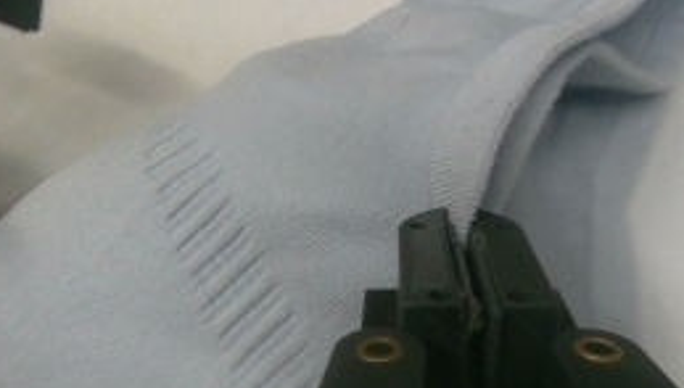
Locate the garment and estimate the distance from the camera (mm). [236, 217], 143 mm
